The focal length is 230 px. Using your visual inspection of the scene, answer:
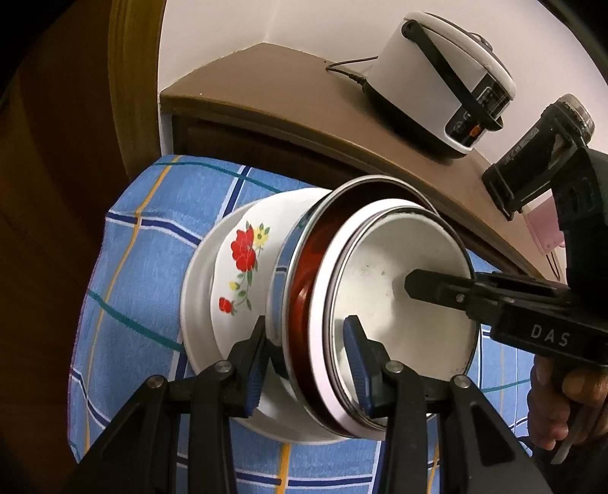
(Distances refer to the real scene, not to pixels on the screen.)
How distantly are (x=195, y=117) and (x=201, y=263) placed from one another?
174 mm

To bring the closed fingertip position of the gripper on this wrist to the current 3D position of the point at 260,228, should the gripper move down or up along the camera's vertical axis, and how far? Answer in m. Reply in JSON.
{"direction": "up", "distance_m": 0.056}

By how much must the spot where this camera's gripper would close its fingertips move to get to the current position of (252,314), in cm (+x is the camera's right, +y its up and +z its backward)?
(-3.1, 0.3, -0.4)

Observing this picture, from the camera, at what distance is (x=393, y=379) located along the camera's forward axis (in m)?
0.07

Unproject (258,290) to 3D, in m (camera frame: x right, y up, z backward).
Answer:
(-0.030, -0.018, -0.145)

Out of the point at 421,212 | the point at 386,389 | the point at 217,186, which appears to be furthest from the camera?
the point at 217,186

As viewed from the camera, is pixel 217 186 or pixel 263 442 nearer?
pixel 263 442

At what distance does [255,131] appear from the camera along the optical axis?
0.22m

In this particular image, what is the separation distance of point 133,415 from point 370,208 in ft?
0.40

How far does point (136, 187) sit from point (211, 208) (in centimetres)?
8.9

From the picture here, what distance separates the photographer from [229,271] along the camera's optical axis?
0.420 ft

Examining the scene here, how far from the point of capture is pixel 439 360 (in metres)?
0.12

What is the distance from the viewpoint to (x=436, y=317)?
135 millimetres

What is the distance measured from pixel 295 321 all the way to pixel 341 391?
0.103 feet

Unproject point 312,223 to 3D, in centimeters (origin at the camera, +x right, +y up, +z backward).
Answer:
(0.2, 1.5, -8.9)

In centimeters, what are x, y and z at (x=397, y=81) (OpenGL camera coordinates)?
(12.0, 23.7, -22.2)

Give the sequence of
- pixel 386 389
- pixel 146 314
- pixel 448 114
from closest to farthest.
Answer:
pixel 386 389
pixel 146 314
pixel 448 114

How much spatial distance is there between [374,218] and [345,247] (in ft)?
0.07

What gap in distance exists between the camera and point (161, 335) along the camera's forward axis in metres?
0.13

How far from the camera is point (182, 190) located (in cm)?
17.6

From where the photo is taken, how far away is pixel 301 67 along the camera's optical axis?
31.1 cm

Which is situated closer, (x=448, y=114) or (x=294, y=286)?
(x=294, y=286)

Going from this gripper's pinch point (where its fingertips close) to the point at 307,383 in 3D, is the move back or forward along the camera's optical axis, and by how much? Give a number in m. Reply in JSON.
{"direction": "back", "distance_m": 0.056}

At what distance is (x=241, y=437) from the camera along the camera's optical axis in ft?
0.38

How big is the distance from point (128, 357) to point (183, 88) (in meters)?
0.27

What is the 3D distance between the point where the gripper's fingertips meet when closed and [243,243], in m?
0.06

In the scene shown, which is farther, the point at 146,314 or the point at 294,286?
the point at 146,314
